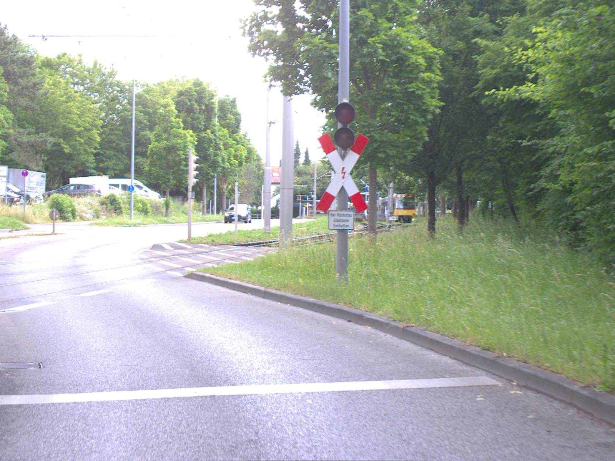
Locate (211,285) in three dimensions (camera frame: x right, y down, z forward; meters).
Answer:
(-1.73, 1.00, 23.89)

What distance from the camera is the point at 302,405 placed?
984 centimetres

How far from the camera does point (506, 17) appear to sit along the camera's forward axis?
36.6 meters

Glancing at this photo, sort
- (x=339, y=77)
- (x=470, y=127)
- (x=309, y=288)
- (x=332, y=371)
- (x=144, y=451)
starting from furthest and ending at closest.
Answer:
(x=470, y=127) > (x=339, y=77) > (x=309, y=288) > (x=332, y=371) > (x=144, y=451)

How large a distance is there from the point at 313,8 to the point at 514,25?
1138 centimetres

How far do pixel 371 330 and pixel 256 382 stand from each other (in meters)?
4.65

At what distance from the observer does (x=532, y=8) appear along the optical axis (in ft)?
126

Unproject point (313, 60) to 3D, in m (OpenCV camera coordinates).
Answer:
(0.13, -3.43, 26.75)

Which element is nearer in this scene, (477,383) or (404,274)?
(477,383)

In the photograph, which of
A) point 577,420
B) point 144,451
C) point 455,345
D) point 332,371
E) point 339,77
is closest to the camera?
point 144,451

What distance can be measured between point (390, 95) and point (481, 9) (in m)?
9.62

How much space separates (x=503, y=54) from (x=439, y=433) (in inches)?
1035

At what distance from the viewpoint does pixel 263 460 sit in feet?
25.7

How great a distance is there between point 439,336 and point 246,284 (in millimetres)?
10051

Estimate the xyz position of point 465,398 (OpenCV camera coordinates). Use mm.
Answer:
(1216, 1281, 10120)

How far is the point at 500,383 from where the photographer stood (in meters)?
10.8

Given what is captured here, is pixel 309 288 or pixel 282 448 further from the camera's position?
pixel 309 288

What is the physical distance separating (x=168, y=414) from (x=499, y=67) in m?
25.2

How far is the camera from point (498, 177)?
173ft

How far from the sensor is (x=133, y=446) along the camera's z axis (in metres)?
8.32

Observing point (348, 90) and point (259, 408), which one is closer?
point (259, 408)

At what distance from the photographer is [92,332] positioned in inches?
607

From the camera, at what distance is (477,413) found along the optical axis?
9509mm
